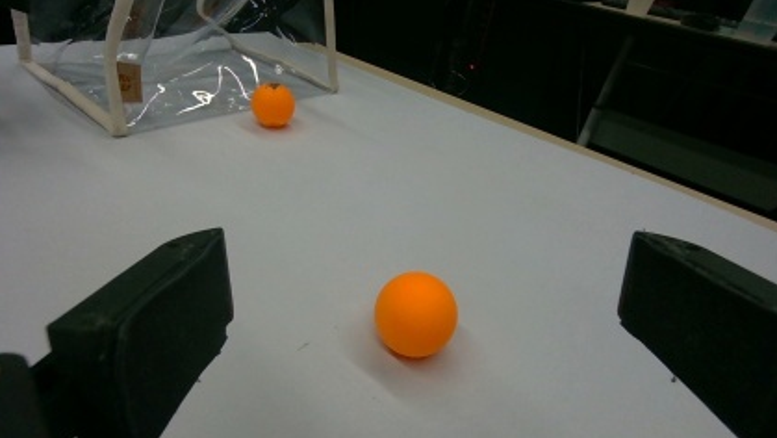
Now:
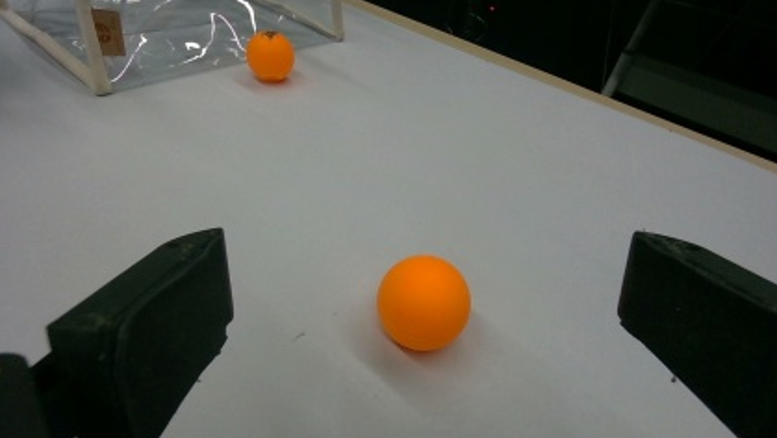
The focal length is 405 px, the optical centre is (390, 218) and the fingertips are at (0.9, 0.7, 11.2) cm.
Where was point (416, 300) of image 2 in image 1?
[410, 310]
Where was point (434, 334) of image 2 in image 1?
[426, 342]
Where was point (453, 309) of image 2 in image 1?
[443, 318]
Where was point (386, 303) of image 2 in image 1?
[382, 314]
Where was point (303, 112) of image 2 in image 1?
[302, 153]
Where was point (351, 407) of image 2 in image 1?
[351, 407]
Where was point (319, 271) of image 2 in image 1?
[319, 290]
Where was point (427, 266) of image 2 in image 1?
[420, 281]
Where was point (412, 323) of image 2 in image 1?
[406, 332]
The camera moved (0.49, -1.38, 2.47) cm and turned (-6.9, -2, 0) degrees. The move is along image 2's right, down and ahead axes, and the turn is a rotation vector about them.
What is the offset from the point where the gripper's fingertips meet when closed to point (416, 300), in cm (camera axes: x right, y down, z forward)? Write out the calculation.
Match in image 1: (410, 310)
Lens distortion: small
With the camera's turn undone = (410, 310) rotated by (6.9, 2, 0) degrees = (424, 260)
Parallax in y = 260 - 300 = -40 px
Pixels from centre = 260 - 218 = 42 px
Depth = (focal length * move down - pixels from centre * move ahead) / parallax = (405 * (-1.38) - 42 * 2.47) / (-40) = (-558.9 - 103.74) / (-40) = -662.64 / (-40) = 16.6 cm
Right of the camera = (x - centre x) * depth / focal length = (416 - 390) * 16.6 / 405 = 1.1 cm
Down from the camera = (y - centre y) * depth / focal length = (300 - 218) * 16.6 / 405 = 3.4 cm
Offset = (right, down, depth) - fingertips = (1.1, 3.4, 16.6) - (0.9, 0.7, 11.2) = (0.2, 2.7, 5.4) cm
If I closed now, would that point be between the fingertips? no
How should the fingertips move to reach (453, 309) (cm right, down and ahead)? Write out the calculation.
Match in image 1: (443, 318)
Lens distortion: small
With the camera's turn undone = (443, 318) rotated by (6.9, 2, 0) degrees = (456, 268)
Parallax in y = 268 - 309 = -41 px
Pixels from centre = 268 - 218 = 50 px
Depth = (focal length * move down - pixels from centre * move ahead) / parallax = (405 * (-1.38) - 50 * 2.47) / (-41) = (-558.9 - 123.5) / (-41) = -682.4 / (-41) = 16.6 cm
Right of the camera = (x - centre x) * depth / focal length = (453 - 390) * 16.6 / 405 = 2.6 cm
Down from the camera = (y - centre y) * depth / focal length = (309 - 218) * 16.6 / 405 = 3.7 cm
Offset = (right, down, depth) - fingertips = (2.6, 3.7, 16.6) - (0.9, 0.7, 11.2) = (1.7, 3.0, 5.4) cm
If I closed now, would that point be between the fingertips? no
